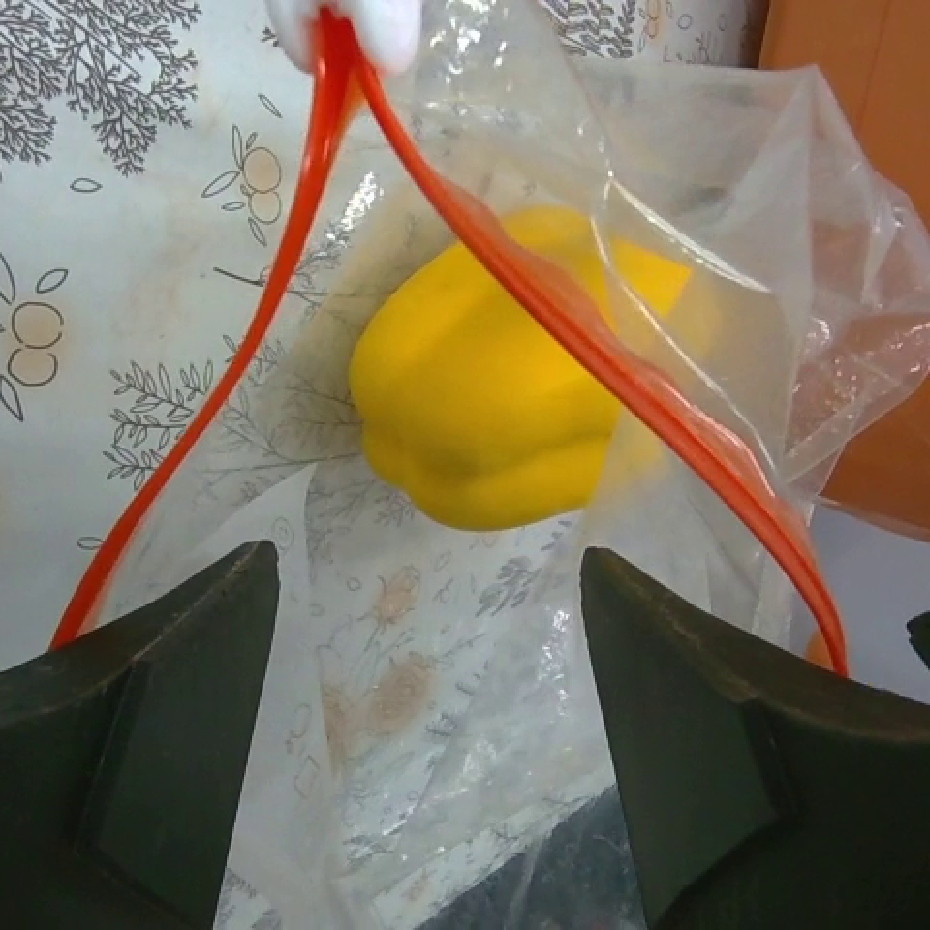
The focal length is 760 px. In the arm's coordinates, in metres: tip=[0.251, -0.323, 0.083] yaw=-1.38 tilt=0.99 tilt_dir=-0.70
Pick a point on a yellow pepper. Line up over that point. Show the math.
Yellow pepper: at (481, 415)
Going straight down, the gripper lands at: (234, 490)
Gap right in the image ≈ 0.028 m
Gap up in the image ≈ 0.023 m
Image right, in the arm's axes = (cos(yaw), sin(yaw)) = (cos(-1.38), sin(-1.38)) = (0.190, -0.982)
Image up, in the arm's axes = (-sin(yaw), cos(yaw)) = (0.982, 0.190)
Move = gap right · image right + gap up · image up = 0.028 · (0.190, -0.982) + 0.023 · (0.982, 0.190) = (0.028, -0.023) m
New position = tip + move = (0.251, -0.323) + (0.028, -0.023) = (0.279, -0.346) m
Length of the move = √(0.028² + (-0.023)²) = 0.036 m
Lined up before the move (within 0.02 m)? 0.036 ≥ 0.02, so no
